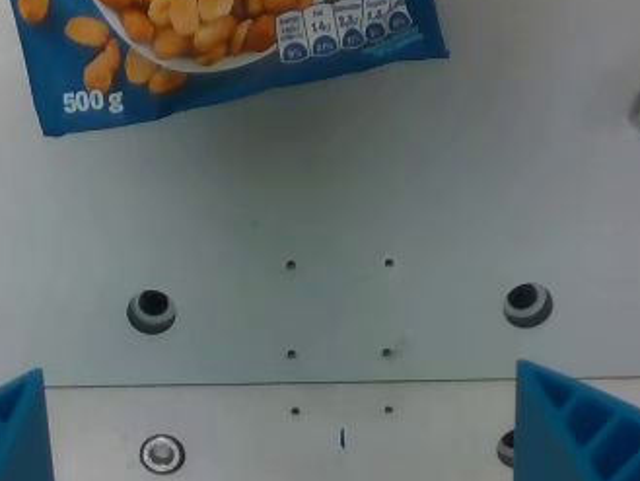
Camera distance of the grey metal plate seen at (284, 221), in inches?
Approximately 15.2 inches.
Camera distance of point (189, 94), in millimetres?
Approximately 356 millimetres.
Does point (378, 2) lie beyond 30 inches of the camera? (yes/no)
No.
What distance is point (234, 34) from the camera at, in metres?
Approximately 0.350 metres.
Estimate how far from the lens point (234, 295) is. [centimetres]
Approximately 39.4 centimetres.
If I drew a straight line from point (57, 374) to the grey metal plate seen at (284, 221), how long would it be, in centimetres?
Approximately 9.6 centimetres.
